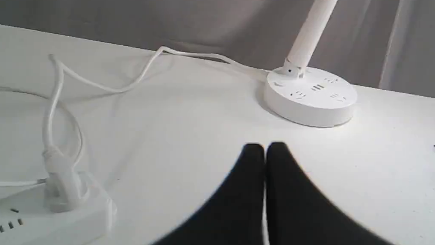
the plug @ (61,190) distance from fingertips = 26 cm
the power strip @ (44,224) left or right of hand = left
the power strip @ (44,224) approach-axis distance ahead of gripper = 14 cm
